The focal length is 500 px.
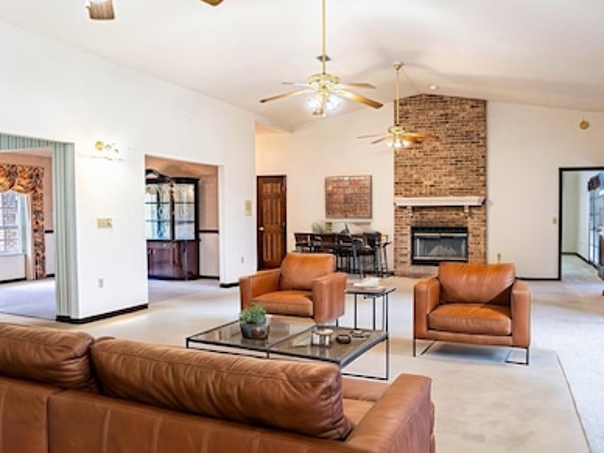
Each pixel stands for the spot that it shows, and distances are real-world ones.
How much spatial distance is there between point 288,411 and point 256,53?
5.62 m

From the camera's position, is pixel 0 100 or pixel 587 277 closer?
pixel 0 100

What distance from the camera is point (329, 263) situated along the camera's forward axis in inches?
222

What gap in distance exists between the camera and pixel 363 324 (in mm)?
5639

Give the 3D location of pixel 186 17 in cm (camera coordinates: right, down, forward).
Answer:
(-112, -206, 520)

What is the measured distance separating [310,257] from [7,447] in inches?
153

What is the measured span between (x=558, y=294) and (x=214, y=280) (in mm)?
6030

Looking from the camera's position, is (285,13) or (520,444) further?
(285,13)

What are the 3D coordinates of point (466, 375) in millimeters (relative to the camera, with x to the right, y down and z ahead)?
(1276, 1160, 3767)

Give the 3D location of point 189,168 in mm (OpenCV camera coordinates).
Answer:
(-1916, -1000, 9132)

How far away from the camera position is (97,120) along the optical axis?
618 centimetres

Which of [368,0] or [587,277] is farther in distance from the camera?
[587,277]

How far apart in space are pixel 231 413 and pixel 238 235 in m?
7.26

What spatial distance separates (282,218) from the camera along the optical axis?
36.2 ft

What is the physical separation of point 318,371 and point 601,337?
4.41 m

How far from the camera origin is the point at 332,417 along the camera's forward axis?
4.80 feet

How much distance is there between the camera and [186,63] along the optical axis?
653 cm

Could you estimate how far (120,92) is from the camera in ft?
21.2

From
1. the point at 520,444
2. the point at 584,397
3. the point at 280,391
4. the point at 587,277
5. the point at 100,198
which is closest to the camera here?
the point at 280,391

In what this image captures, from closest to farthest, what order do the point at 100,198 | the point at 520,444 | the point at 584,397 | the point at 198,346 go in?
the point at 520,444 → the point at 584,397 → the point at 198,346 → the point at 100,198

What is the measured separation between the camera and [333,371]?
150 centimetres

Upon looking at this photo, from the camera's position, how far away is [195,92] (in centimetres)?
775

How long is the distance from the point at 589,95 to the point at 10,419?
25.3 feet
